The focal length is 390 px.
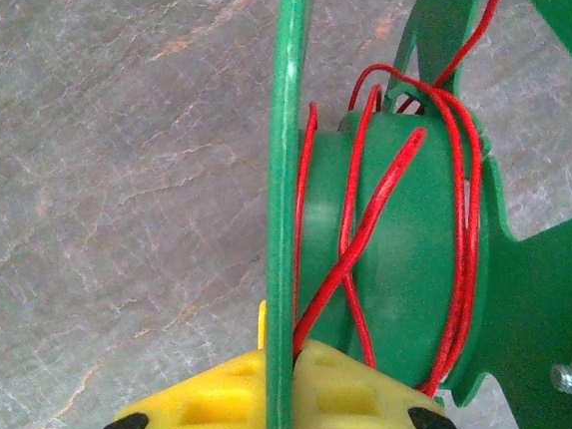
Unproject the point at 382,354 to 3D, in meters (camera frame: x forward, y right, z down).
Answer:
(0.119, 0.030, 0.043)

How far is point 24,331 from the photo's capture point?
0.31m

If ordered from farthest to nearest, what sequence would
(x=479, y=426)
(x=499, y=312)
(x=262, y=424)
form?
(x=479, y=426)
(x=499, y=312)
(x=262, y=424)

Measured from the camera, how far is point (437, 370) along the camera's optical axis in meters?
0.12

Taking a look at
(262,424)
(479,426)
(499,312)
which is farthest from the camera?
(479,426)

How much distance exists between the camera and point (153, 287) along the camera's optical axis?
1.019ft

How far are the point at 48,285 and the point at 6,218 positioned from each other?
63 millimetres

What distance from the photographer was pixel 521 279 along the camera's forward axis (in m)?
0.10

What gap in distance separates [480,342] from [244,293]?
0.705 ft

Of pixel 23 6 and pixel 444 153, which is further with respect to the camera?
pixel 23 6

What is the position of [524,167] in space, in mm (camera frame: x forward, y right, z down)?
(311, 190, -38)

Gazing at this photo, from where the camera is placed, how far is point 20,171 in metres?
0.31

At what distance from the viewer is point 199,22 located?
31.2cm

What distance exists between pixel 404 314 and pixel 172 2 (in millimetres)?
306

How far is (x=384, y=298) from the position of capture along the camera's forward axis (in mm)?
116

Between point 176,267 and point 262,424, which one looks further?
point 176,267

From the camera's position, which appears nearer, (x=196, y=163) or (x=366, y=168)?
(x=366, y=168)

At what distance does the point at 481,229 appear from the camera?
12.0 cm

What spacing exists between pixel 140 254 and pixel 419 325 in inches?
9.77

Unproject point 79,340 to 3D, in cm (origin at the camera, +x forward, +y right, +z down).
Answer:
(31.0, -16.6, 10.1)

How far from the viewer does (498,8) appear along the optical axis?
31.2 cm

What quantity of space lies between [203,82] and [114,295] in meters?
0.18

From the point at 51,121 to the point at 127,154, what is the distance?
0.07 meters
